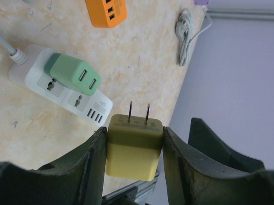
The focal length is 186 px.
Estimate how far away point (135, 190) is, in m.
0.60
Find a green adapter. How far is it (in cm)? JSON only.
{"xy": [73, 74], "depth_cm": 17.5}
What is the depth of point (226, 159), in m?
0.23
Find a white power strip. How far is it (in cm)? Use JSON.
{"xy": [65, 91], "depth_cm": 22.8}
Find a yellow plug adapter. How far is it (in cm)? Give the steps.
Location: (133, 145)
Opposite edges: (128, 178), (138, 117)
Size in pixels = sqrt((138 - 128)^2 + (178 - 117)^2) = 62 px
Real size ≈ 4.8 cm
Depth = focal length * real size / size in pixels = 186 * 4.8 / 62 = 14.4 cm
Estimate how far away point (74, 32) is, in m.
0.25
